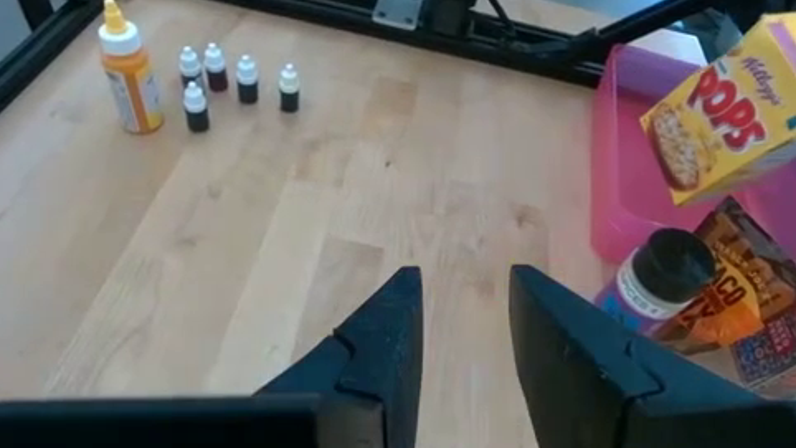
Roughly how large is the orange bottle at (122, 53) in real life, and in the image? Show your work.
Actual size ~ 11.2 cm
Opposite edges: (105, 1), (149, 131)
Apparent size = sqrt((149 - 105)**2 + (131 - 1)**2) = 137 px
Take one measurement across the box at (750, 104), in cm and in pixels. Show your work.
Actual size ~ 6.9 cm
Opposite edges: (725, 55), (781, 162)
Apparent size = sqrt((781 - 725)**2 + (162 - 55)**2) = 121 px
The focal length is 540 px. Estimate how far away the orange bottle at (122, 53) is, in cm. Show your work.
Distance from the camera = focal length * actual size / apparent size = 540 * 11.2 / 137 = 44.1 cm
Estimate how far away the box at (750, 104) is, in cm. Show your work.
Distance from the camera = focal length * actual size / apparent size = 540 * 6.9 / 121 = 30.8 cm
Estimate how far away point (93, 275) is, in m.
0.38
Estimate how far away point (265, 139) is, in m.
0.49
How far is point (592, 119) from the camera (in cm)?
58.7
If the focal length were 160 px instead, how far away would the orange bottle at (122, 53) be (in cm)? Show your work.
Distance from the camera = focal length * actual size / apparent size = 160 * 11.2 / 137 = 13.1 cm
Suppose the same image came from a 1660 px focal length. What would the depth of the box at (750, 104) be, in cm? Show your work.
Distance from the camera = focal length * actual size / apparent size = 1660 * 6.9 / 121 = 94.7 cm
